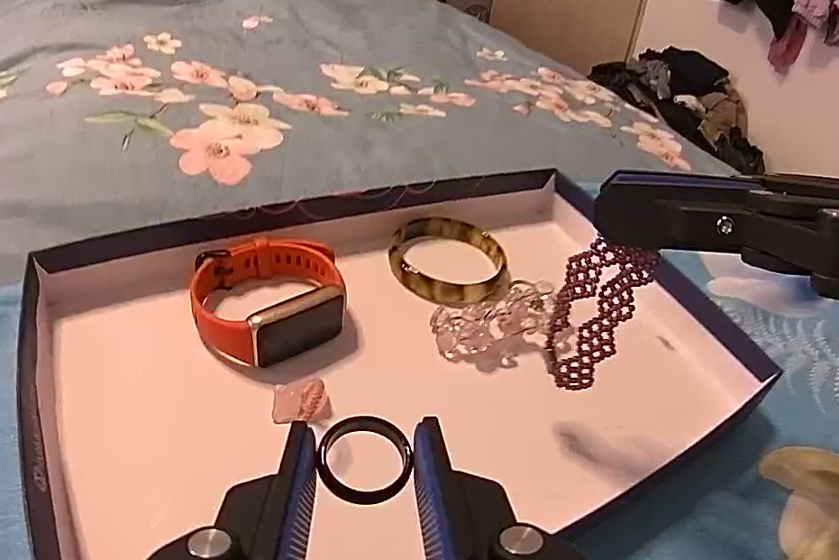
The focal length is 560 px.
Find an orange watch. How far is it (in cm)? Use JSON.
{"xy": [302, 322], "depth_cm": 21.5}
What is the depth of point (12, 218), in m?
0.366
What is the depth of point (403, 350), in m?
0.235
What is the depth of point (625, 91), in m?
1.521
